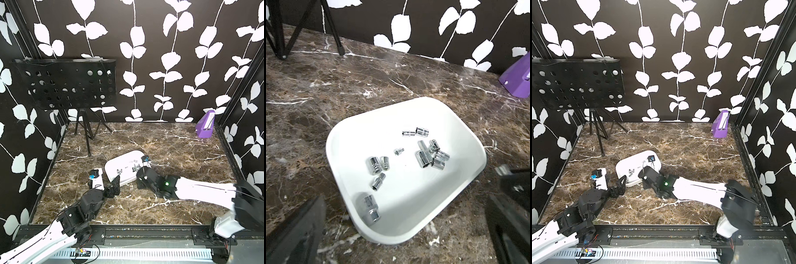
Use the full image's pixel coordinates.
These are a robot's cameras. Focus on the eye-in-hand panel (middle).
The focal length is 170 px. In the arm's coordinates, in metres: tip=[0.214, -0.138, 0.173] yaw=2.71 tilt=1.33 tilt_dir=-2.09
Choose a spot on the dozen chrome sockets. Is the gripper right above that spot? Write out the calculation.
Dozen chrome sockets: pixel (425, 158)
Spot straight below the gripper: (362, 260)
Offset right in the image ≈ 0.086 m
Offset up in the image ≈ 0.138 m
Image right, in the arm's axes = (cos(yaw), sin(yaw)) = (cos(2.71), sin(2.71)) = (-0.908, 0.418)
Image up, in the arm's axes = (-sin(yaw), cos(yaw)) = (-0.418, -0.908)
Move = offset right × image right + offset up × image up = 0.086 × (-0.908, 0.418) + 0.138 × (-0.418, -0.908) = (-0.136, -0.089) m
New position = tip + move = (0.214, -0.138) + (-0.136, -0.089) = (0.078, -0.227) m
Distance to move = √((-0.136)² + (-0.089)²) = 0.163 m
Lined up (within 0.02 m)? 0.163 ≥ 0.02, so no
